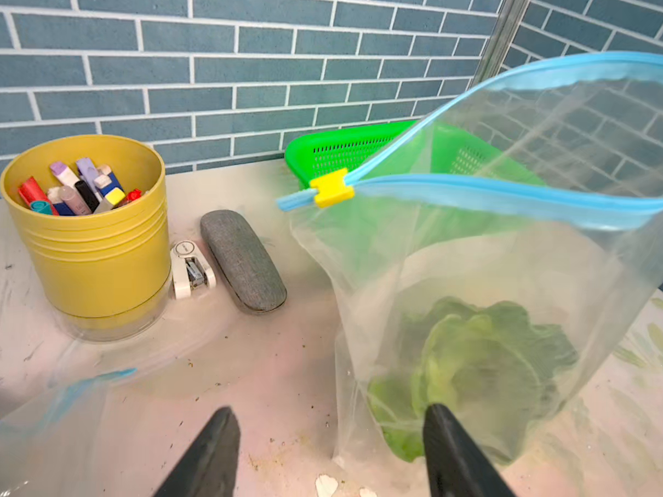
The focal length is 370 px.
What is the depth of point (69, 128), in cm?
47.9
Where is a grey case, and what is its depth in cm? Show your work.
Location: (234, 243)
Endpoints: (222, 271), (264, 248)
Apparent span = √((264 - 222)² + (271 - 248)²) = 48 px
Real span ≈ 5.6 cm
Depth = focal length × real span / apparent span = 370 × 5.6 / 48 = 43.2 cm
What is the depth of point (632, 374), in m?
0.462
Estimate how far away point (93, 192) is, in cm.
34.7
